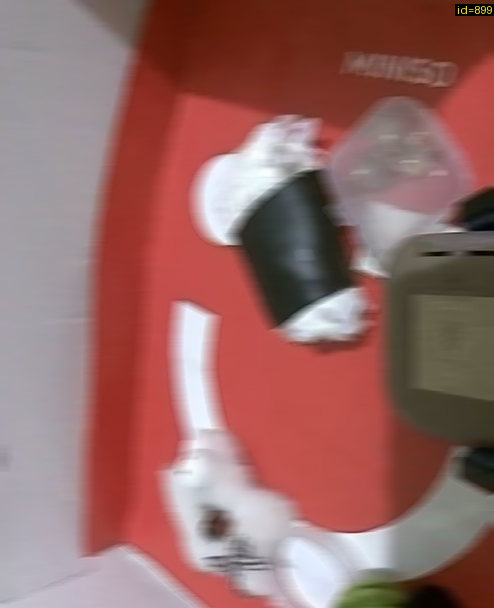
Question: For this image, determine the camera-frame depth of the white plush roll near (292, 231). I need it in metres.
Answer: about 0.145 m

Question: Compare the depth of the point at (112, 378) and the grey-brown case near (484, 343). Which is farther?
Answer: the point at (112, 378)

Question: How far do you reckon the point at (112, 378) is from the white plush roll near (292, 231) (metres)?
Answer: about 0.111 m

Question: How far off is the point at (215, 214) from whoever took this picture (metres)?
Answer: about 0.188 m

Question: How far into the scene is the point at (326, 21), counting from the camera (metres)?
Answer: about 0.149 m

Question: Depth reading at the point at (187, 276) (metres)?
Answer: about 0.201 m

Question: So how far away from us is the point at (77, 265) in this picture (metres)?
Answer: about 0.193 m

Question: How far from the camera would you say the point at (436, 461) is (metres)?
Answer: about 0.135 m

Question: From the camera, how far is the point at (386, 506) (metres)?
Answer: about 0.147 m

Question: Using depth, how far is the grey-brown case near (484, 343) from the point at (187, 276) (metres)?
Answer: about 0.126 m

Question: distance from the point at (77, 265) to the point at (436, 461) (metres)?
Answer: about 0.143 m

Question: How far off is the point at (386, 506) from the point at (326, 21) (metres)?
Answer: about 0.153 m

